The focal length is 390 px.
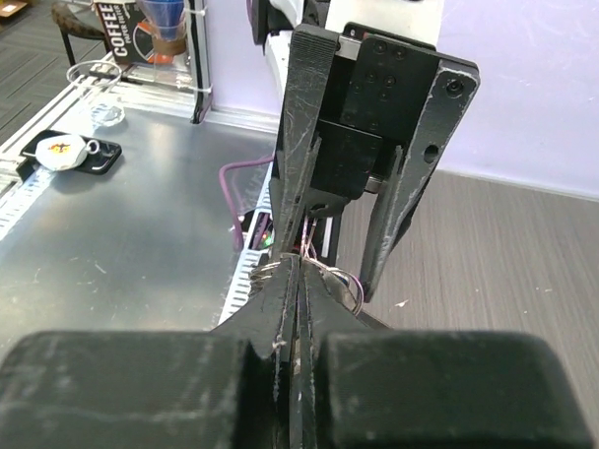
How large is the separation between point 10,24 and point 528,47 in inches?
126.13

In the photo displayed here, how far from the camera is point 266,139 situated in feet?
2.483

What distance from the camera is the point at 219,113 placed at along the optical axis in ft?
2.593

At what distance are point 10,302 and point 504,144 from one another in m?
0.865

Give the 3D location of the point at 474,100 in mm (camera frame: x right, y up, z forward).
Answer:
(326, 231, 710)

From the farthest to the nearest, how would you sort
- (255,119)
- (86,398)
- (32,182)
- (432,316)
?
(255,119), (32,182), (432,316), (86,398)

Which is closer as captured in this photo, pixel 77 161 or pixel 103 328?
pixel 103 328

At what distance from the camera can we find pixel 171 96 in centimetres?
82.1

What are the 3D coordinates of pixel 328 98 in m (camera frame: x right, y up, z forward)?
(0.016, 0.069, 0.213)

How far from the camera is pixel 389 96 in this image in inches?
7.96

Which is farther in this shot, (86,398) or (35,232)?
(35,232)

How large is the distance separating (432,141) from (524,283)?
0.508 metres

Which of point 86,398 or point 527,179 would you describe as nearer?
point 86,398

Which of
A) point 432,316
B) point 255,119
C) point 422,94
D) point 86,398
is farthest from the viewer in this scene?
point 255,119

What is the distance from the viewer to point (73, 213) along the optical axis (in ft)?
1.931

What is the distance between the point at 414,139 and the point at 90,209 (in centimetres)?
55.7

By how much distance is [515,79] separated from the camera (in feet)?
2.191

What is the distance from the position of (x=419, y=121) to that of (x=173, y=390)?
183mm

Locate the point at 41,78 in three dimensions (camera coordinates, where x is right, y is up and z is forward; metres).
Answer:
(-1.471, 0.835, 2.199)

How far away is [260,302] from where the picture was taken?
100 mm

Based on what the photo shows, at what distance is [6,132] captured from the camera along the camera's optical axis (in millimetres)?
1872

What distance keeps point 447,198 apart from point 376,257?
567 mm

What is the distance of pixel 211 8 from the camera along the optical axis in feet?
2.165
